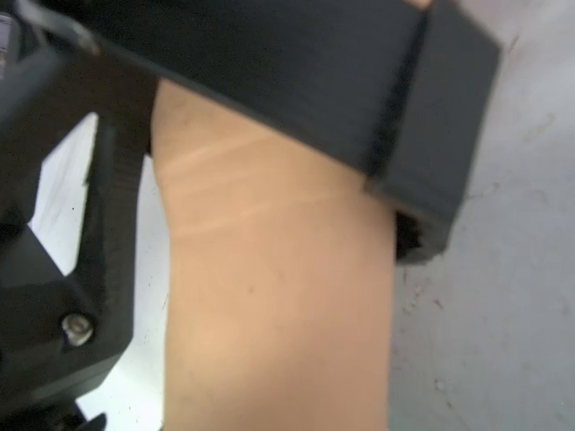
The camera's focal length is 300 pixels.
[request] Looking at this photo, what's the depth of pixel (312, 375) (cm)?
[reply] 5.0cm.
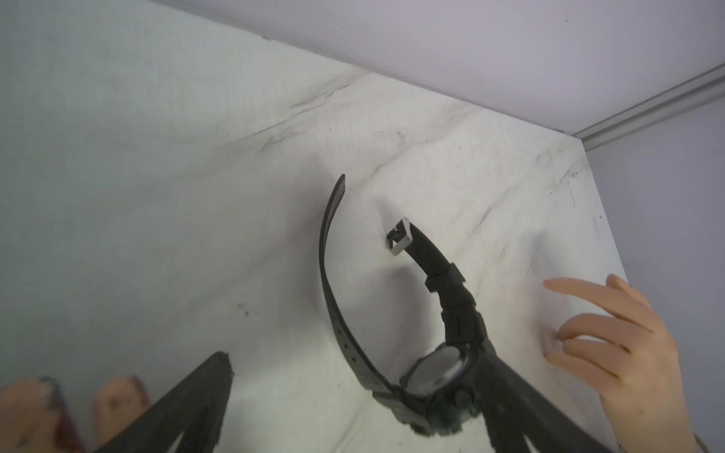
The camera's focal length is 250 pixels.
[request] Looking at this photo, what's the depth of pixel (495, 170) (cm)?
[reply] 26.2cm.
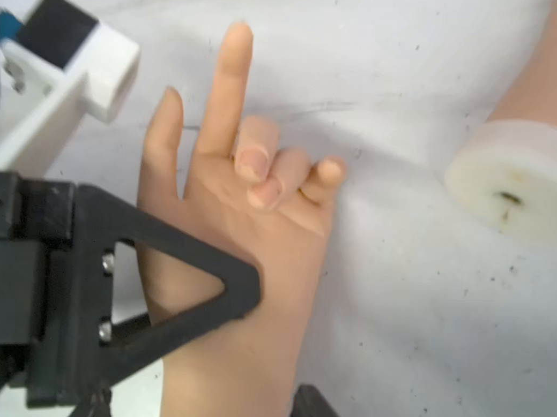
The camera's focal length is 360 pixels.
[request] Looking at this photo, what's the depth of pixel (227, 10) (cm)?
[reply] 26.3cm.
